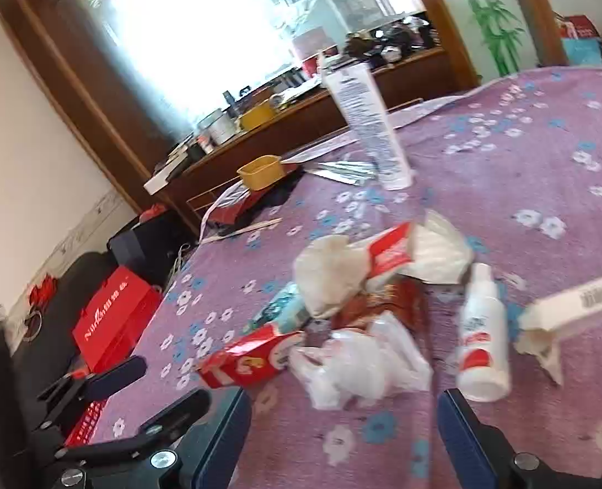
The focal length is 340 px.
Operator: What is the depth value of pixel (252,428)?
Robot: 23.5 centimetres
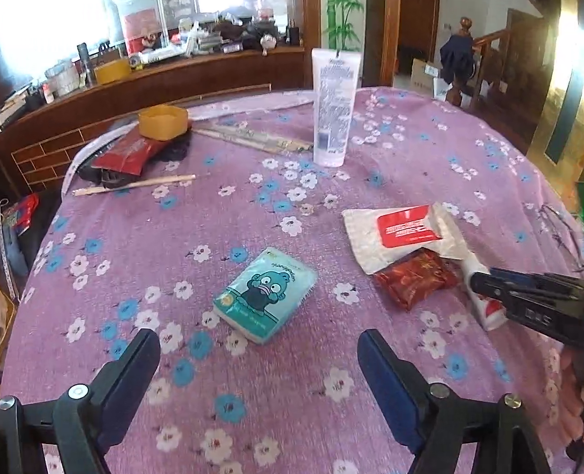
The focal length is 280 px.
Operator: What is the depth value of pixel (464,354)?
Robot: 19.8 centimetres
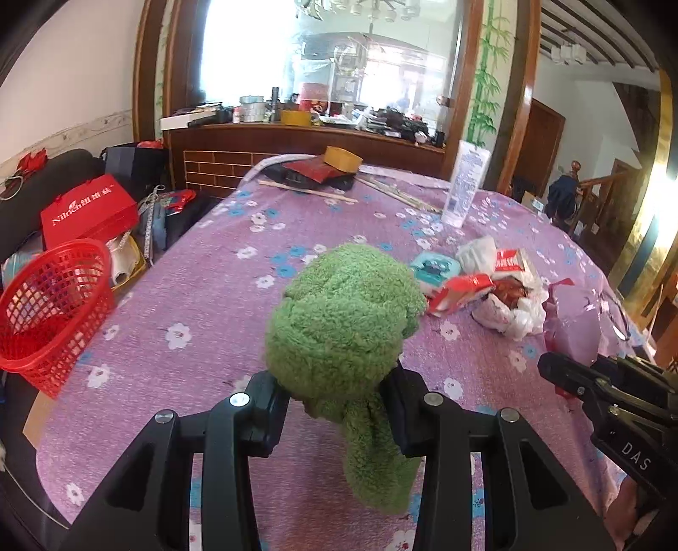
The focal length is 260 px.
Operator: What is the depth value of pixel (251,462)?
Robot: 12.4 centimetres
